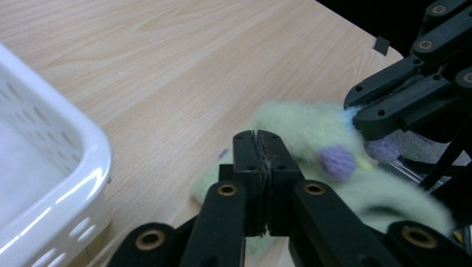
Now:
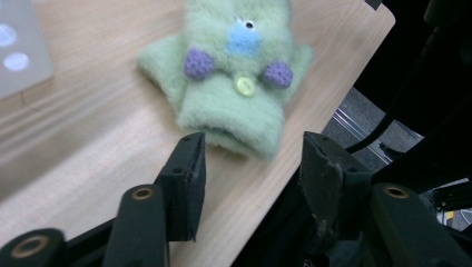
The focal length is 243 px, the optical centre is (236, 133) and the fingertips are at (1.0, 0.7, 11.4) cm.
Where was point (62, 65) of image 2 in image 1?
[115, 203]
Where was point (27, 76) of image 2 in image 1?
[91, 236]
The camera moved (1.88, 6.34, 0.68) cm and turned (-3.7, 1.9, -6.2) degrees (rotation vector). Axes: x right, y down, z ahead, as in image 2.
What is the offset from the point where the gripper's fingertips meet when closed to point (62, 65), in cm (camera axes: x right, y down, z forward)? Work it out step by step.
Match in image 1: (115, 203)
Lens distortion: small
Corrected for the turn = (115, 203) rotated by (3.7, -1.9, 6.2) degrees = (101, 174)
Disparity in y = 174 - 65 = 109 px
Pixels from centre = 174 - 133 = 41 px
Depth = (focal length * move down - pixels from centre * move ahead) / disparity = (243 * 6.34 - 41 * 0.68) / 109 = (1540.62 - 27.88) / 109 = 1512.74 / 109 = 13.9 cm
Right of the camera = (x - centre x) * depth / focal length = (62 - 236) * 13.9 / 243 = -10.0 cm
Down from the camera = (y - centre y) * depth / focal length = (65 - 133) * 13.9 / 243 = -3.9 cm
From the fingertips = (right, down, depth) - fingertips = (-10.0, -3.9, 13.9) - (1.0, 0.7, 11.4) = (-11.0, -4.6, 2.5) cm
If I closed now, would that point be between the fingertips? no
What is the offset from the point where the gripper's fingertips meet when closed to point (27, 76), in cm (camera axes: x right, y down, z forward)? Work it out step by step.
Match in image 1: (91, 236)
Lens distortion: small
Corrected for the turn = (91, 236) rotated by (3.7, -1.9, 6.2) degrees = (74, 203)
Disparity in y = 203 - 76 = 127 px
Pixels from centre = 203 - 133 = 70 px
Depth = (focal length * move down - pixels from centre * move ahead) / disparity = (243 * 6.34 - 70 * 0.68) / 127 = (1540.62 - 47.6) / 127 = 1493.02 / 127 = 11.8 cm
Right of the camera = (x - centre x) * depth / focal length = (27 - 236) * 11.8 / 243 = -10.1 cm
Down from the camera = (y - centre y) * depth / focal length = (76 - 133) * 11.8 / 243 = -2.8 cm
From the fingertips = (right, down, depth) - fingertips = (-10.1, -2.8, 11.8) - (1.0, 0.7, 11.4) = (-11.1, -3.5, 0.4) cm
If I closed now, would that point be between the fingertips? no
